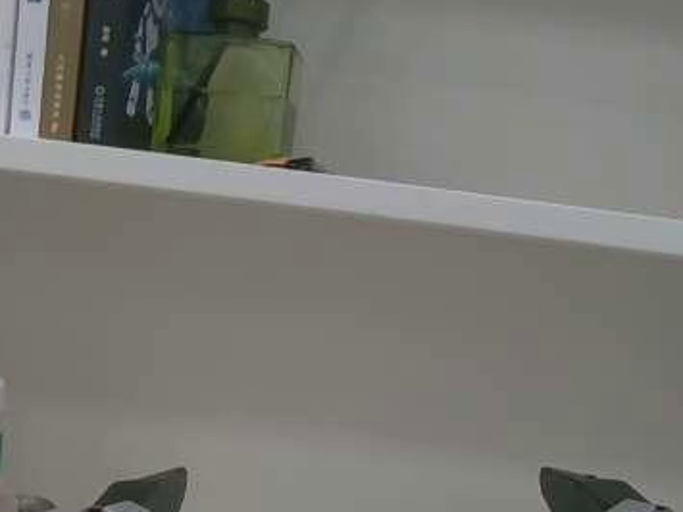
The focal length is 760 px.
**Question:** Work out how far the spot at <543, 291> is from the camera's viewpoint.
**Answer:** Roughly 643 millimetres.

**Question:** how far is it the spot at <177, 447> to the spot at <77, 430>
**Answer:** Roughly 89 millimetres.

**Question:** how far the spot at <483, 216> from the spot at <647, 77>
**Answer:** Roughly 319 millimetres.

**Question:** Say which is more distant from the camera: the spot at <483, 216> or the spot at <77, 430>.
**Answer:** The spot at <77, 430>.

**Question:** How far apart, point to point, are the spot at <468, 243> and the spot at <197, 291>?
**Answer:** Roughly 233 millimetres.

